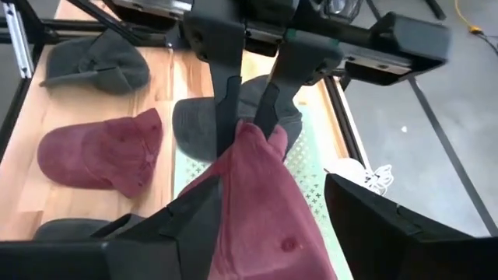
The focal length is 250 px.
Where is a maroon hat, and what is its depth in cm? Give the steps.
Pixel: (96, 155)
Edge pixels: (95, 122), (109, 188)
Size in the image = √((109 - 95)² + (188 - 122)²) = 67 px
Actual size ≈ 13.4 cm
Depth = focal length × actual size / size in the image = 250 × 13.4 / 67 = 50.0 cm
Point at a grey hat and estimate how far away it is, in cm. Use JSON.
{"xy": [99, 61], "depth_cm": 59.6}
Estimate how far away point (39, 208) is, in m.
0.45
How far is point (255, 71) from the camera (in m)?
0.68
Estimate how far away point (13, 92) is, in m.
0.55
